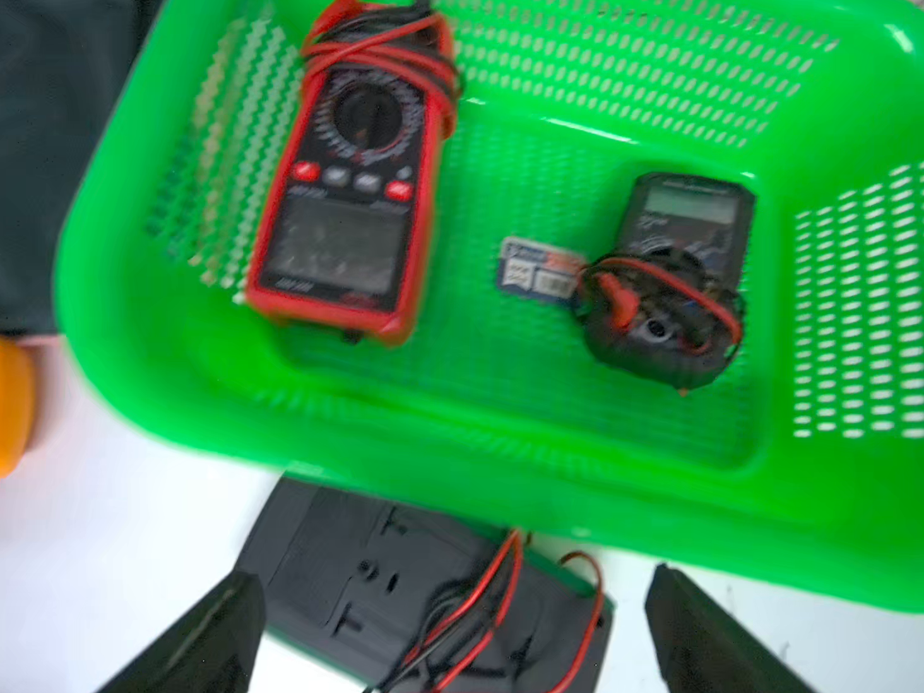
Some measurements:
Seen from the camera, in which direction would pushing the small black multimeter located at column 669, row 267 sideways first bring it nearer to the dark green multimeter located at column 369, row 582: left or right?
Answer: left
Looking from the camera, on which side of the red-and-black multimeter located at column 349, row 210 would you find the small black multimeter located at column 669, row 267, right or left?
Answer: right
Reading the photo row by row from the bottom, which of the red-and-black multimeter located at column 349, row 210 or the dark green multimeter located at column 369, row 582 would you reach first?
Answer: the dark green multimeter
